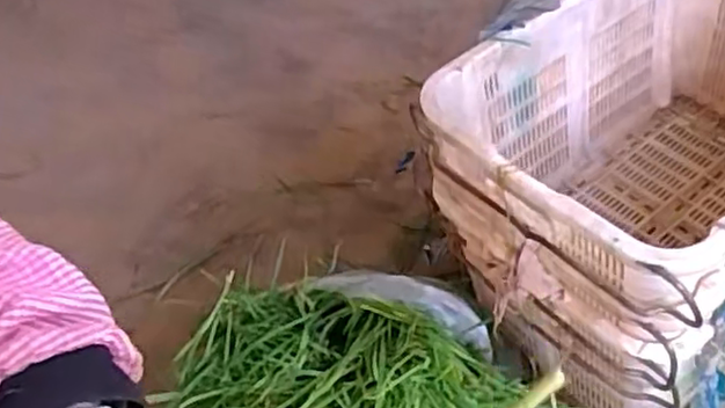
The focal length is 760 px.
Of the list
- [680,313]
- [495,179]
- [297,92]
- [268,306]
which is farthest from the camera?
[297,92]

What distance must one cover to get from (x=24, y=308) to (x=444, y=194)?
31.32 inches

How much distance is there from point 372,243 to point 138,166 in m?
0.636

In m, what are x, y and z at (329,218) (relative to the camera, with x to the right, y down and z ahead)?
(-0.065, 0.030, 1.605)

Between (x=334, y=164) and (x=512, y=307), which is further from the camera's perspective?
(x=334, y=164)

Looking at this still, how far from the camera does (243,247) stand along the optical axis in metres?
1.632

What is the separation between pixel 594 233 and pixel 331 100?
3.598 ft

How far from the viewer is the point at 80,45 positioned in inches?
88.66

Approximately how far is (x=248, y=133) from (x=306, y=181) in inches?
10.64

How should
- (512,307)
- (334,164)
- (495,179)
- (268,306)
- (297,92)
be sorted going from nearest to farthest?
(495,179), (512,307), (268,306), (334,164), (297,92)

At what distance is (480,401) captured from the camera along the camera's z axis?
1.071m

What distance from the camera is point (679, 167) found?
4.313 feet

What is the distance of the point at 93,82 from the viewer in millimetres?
2135

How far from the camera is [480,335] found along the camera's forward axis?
1.140 m

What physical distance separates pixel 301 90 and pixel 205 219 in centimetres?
41.5

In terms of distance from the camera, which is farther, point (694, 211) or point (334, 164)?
point (334, 164)

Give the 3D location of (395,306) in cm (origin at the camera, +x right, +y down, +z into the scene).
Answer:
(4.9, 14.6, 109.2)

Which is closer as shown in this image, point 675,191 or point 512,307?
point 512,307

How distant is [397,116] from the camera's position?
176.9 cm

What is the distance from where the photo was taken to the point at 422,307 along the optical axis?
1.099 m

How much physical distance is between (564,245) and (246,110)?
3.685 ft

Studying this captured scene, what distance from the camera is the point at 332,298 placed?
1.174 meters

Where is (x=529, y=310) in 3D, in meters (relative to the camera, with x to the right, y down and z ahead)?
(0.232, 0.147, 1.036)
